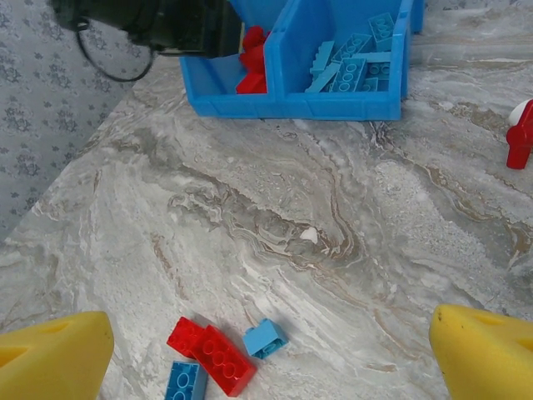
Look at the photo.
Treated as a south-up map, would the small blue brick near [321, 82] lie to the north of the plain light blue lego near [263, 339]?
Answer:
no
Is nudging the small blue brick near [321, 82] to the right in the camera frame the way to close the gap between it and the gripper?
Answer:
no
Which side of the light blue plastic brick near [187, 381] needs a block so the small blue brick near [321, 82] can't slide sideways into it, left or right, from the camera's view?
Answer:
right
